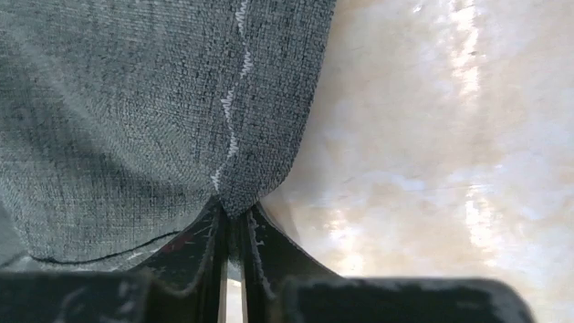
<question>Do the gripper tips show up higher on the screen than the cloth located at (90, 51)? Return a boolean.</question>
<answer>False.</answer>
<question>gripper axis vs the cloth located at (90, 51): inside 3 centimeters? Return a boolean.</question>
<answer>false</answer>
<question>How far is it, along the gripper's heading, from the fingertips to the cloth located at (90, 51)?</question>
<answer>Roughly 2.4 centimeters ahead of the tips.</answer>
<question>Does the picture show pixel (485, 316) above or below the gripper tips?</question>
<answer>Pixel (485, 316) appears below the gripper tips in the picture.</answer>
